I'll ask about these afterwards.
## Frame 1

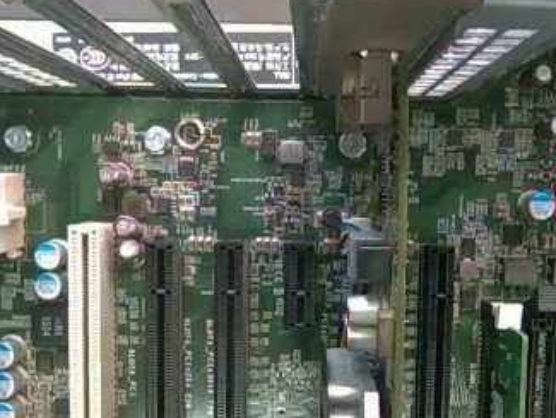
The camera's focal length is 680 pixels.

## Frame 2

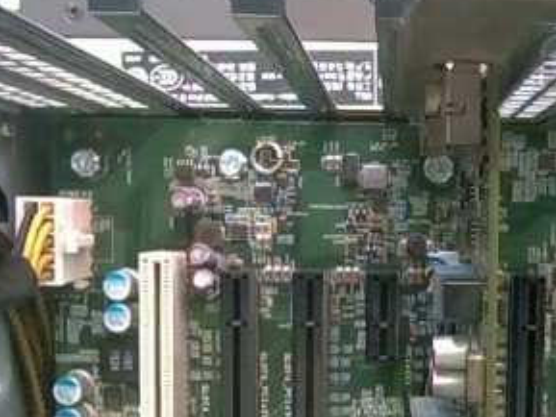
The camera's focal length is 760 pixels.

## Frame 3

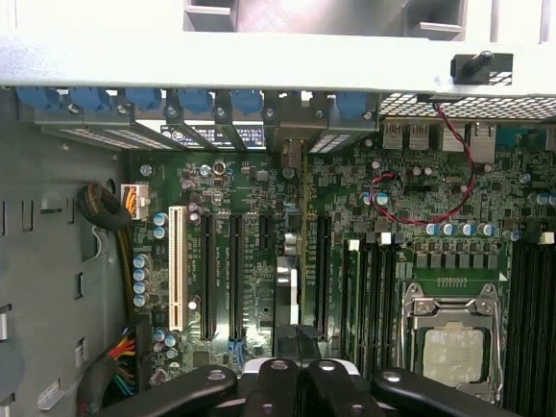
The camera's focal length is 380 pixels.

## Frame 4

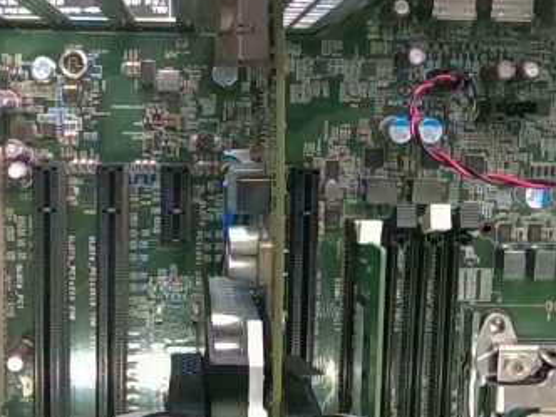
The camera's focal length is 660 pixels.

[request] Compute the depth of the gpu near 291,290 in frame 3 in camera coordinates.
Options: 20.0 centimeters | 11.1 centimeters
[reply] 20.0 centimeters
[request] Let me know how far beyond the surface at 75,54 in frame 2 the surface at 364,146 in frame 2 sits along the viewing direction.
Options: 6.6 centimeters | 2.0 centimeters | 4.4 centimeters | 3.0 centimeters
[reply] 6.6 centimeters
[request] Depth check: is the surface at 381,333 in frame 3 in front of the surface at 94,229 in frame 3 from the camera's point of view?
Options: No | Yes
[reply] No
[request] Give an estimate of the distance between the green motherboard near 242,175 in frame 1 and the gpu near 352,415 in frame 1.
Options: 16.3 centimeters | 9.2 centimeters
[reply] 9.2 centimeters
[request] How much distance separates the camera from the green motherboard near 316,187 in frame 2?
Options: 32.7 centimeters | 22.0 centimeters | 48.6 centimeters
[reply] 22.0 centimeters
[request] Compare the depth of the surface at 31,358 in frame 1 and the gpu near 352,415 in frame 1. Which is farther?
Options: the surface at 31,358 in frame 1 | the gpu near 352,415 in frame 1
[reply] the surface at 31,358 in frame 1
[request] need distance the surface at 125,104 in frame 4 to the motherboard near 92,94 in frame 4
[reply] 1.1 centimeters
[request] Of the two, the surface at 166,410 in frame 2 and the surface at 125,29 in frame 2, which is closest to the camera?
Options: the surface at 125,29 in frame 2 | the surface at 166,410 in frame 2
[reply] the surface at 125,29 in frame 2
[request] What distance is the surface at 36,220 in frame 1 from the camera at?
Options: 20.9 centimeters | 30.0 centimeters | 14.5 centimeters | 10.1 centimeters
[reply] 20.9 centimeters
